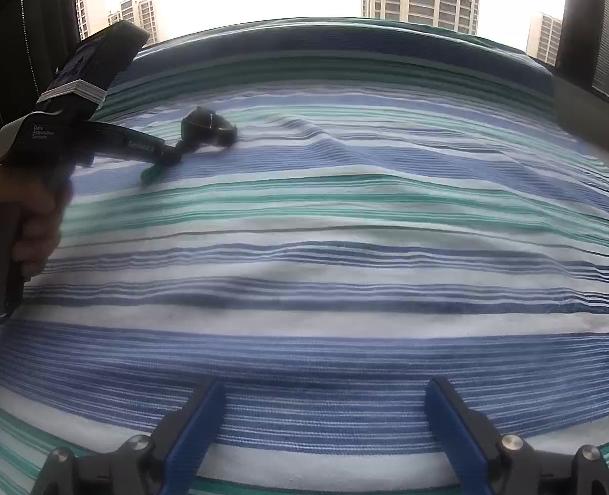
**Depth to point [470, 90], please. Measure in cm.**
~45.4 cm

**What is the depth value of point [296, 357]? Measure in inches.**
~4.7 in

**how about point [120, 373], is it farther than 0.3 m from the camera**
no

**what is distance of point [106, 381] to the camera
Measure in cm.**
~11.1 cm

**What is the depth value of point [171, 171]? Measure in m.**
~0.259 m

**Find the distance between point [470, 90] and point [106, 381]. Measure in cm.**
~63.8 cm

